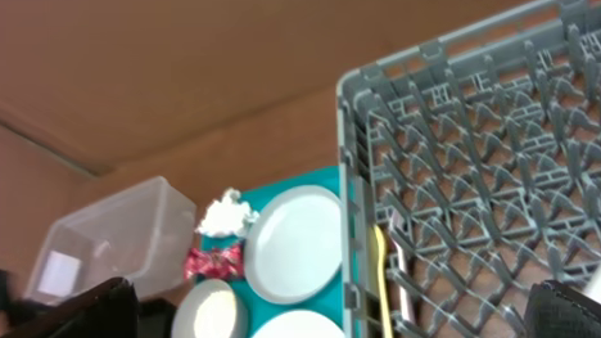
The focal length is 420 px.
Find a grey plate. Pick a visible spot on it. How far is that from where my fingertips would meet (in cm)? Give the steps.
Where the fingertips would meet: at (330, 301), depth ≈ 9.5 cm
Grey plate: at (293, 238), depth ≈ 65.6 cm
Ahead = object depth − fingertip depth = 65.6 − 9.5 = 56.1 cm
Right of the fingertips ≈ -6.0 cm
Down from the fingertips ≈ 10.7 cm
Straight-line distance = √(ahead² + right² + down²) = √(56.1² + (-6.0)² + 10.7²) = 57.4 cm
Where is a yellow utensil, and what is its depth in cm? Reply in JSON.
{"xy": [379, 233], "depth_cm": 55.1}
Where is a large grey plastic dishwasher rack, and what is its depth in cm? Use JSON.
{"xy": [545, 130], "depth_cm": 54.5}
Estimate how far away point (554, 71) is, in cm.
57.7
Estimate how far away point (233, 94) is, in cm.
85.3
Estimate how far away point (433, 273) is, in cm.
51.0
